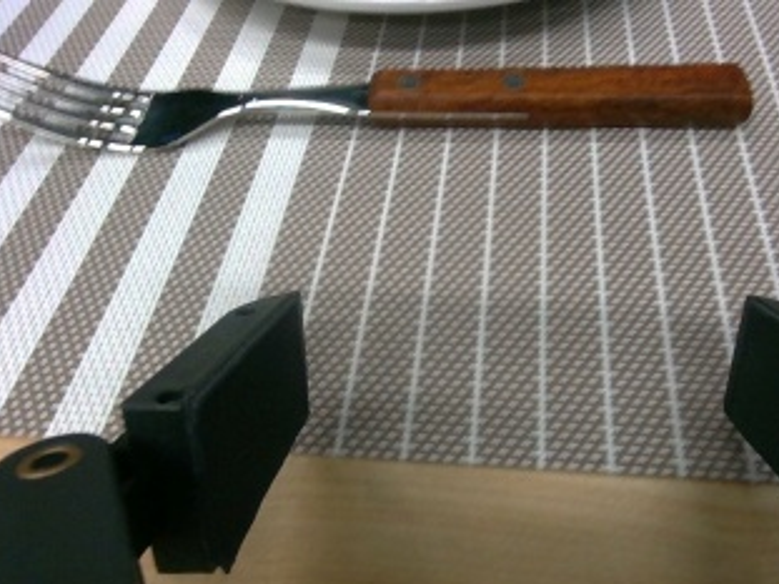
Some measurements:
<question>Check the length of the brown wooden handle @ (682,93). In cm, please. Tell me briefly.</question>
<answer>The length of the brown wooden handle @ (682,93) is about 9.8 centimeters.</answer>
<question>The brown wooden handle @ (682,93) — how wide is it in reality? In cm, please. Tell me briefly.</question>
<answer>The breadth of the brown wooden handle @ (682,93) is about 1.5 centimeters.</answer>
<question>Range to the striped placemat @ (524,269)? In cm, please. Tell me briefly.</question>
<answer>Looking through the camera, the striped placemat @ (524,269) is about 12.2 centimeters away.</answer>
